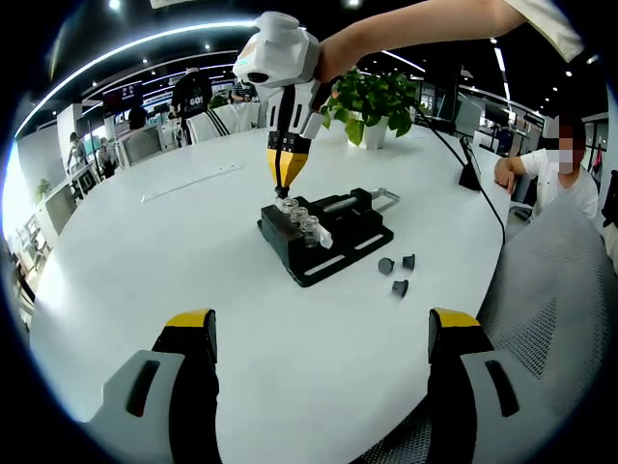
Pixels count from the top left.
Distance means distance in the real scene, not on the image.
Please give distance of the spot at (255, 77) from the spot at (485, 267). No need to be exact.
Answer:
roughly 38 centimetres
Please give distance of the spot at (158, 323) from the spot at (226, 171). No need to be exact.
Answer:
roughly 43 centimetres
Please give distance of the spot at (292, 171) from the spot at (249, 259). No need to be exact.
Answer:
roughly 12 centimetres
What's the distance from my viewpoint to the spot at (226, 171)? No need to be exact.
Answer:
roughly 49 centimetres
